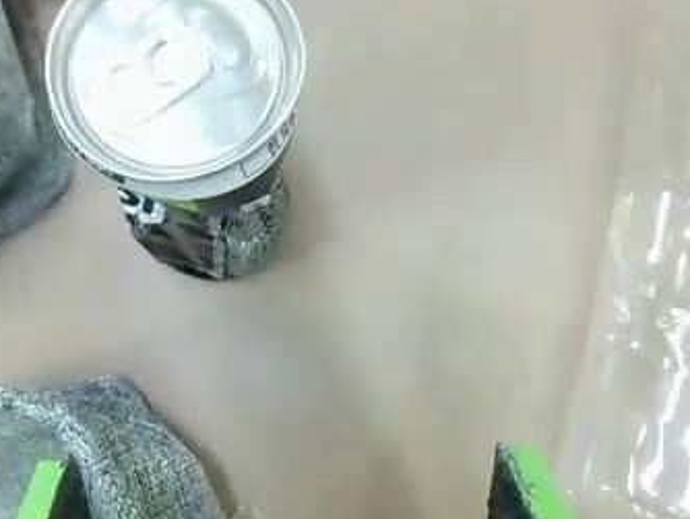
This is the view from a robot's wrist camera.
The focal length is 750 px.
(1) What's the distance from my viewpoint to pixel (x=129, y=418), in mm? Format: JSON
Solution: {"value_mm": 222}
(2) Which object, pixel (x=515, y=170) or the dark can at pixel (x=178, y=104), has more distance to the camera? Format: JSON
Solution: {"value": "pixel (x=515, y=170)"}
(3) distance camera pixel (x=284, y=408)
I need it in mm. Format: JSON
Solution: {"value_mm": 265}
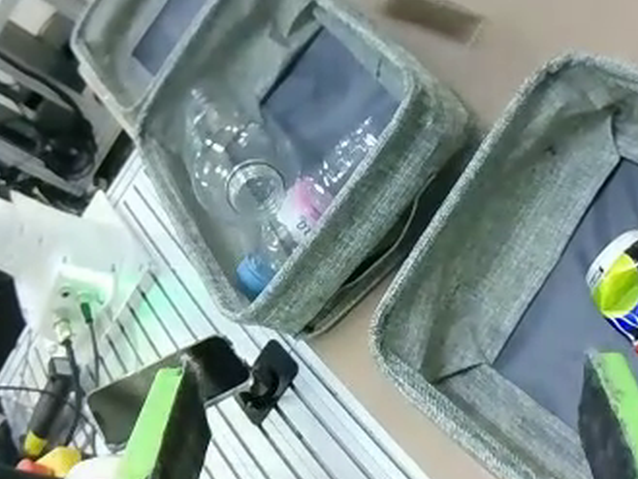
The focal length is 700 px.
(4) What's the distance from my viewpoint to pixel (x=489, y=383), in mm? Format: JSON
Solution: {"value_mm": 431}
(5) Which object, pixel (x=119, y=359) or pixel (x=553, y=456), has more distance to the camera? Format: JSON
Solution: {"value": "pixel (x=119, y=359)"}
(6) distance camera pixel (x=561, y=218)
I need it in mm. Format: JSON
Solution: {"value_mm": 433}
